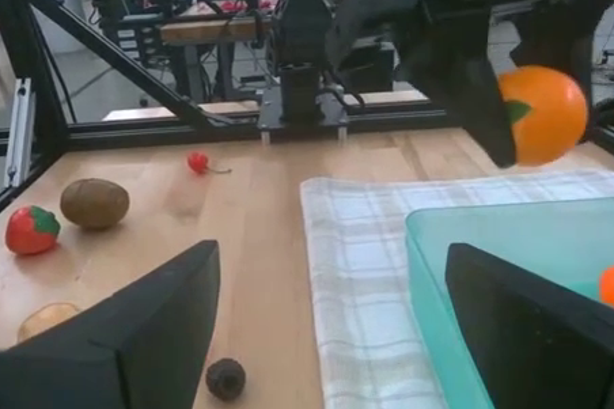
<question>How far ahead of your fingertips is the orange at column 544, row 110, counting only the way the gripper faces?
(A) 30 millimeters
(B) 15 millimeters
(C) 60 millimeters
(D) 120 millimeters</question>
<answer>(D) 120 millimeters</answer>
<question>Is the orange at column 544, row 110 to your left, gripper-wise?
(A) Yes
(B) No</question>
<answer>(B) No</answer>
